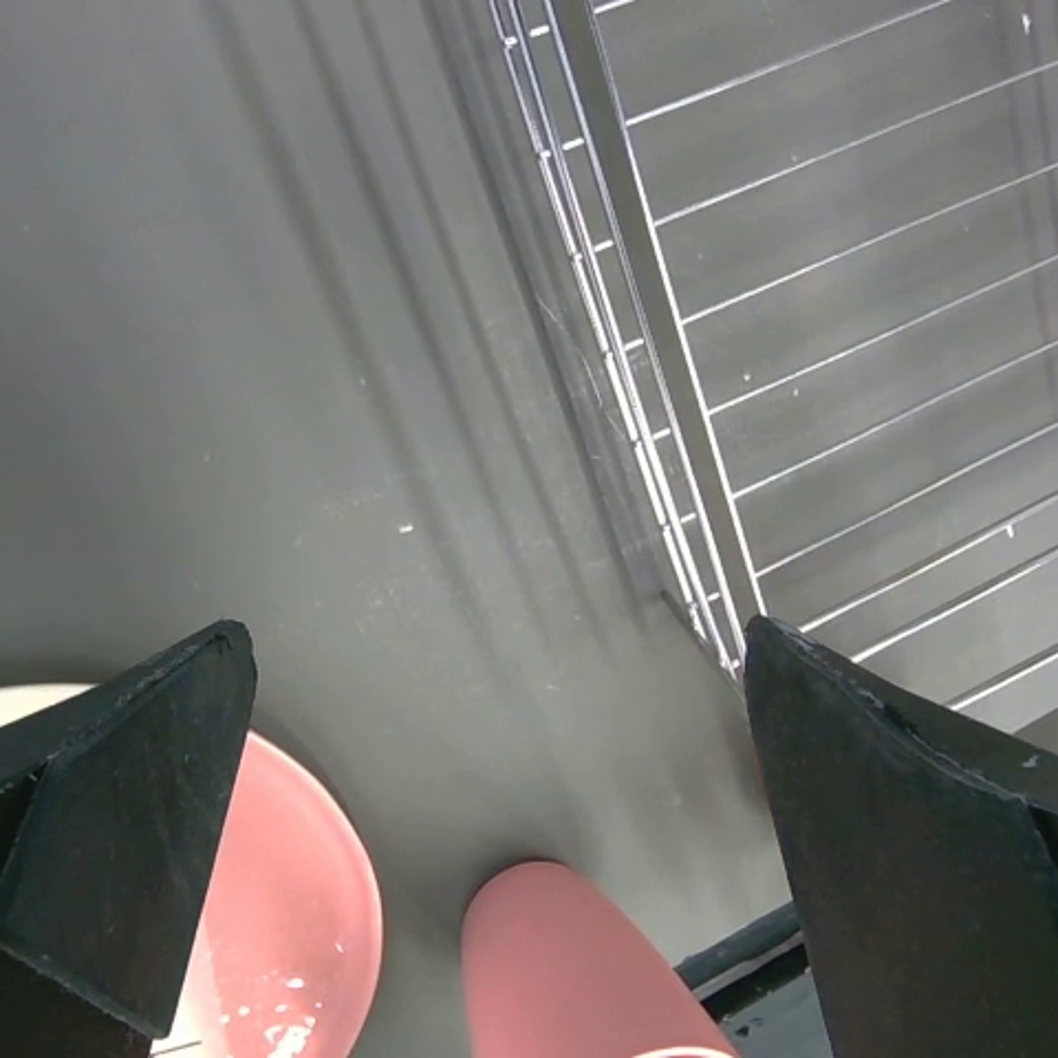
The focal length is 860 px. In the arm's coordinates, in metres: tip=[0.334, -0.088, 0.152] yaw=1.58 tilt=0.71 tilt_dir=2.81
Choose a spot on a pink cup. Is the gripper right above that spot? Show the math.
Pink cup: pixel (567, 968)
Going straight down, the gripper lands at: (386, 507)
Gap right in the image ≈ 0.043 m
Gap up in the image ≈ -0.138 m
Image right, in the arm's axes = (cos(yaw), sin(yaw)) = (cos(1.58), sin(1.58)) = (-0.009, 1.000)
Image up, in the arm's axes = (-sin(yaw), cos(yaw)) = (-1.000, -0.009)
Move = gap right × image right + gap up × image up = 0.043 × (-0.009, 1.000) + (-0.138) × (-1.000, -0.009) = (0.138, 0.044) m
Goal = tip + move = (0.334, -0.088) + (0.138, 0.044) = (0.472, -0.044) m
Distance to move = √(0.138² + 0.044²) = 0.145 m
Lined up (within 0.02 m)? 0.145 ≥ 0.02, so no
